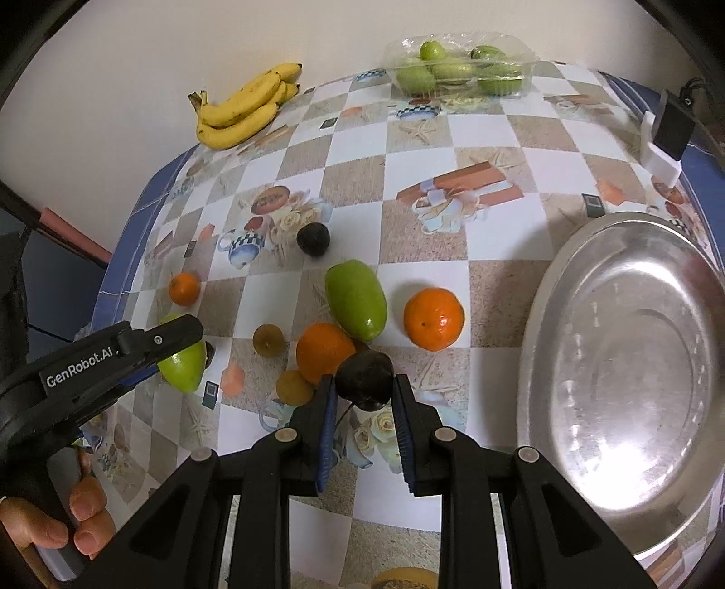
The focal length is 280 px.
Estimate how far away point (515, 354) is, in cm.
15.3
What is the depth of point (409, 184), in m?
0.219
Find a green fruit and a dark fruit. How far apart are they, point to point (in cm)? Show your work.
Green fruit: pixel (356, 297), depth ≈ 16.7 cm
Dark fruit: pixel (313, 238), depth ≈ 21.2 cm
Difference across the image ≈ 6.0 cm
Depth difference = 21.2 - 16.7 = 4.5 cm
Total distance = sqrt(difference across the image^2 + depth difference^2) = sqrt(6.0^2 + 4.5^2) = 7.5 cm
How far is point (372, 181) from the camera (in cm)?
23.4
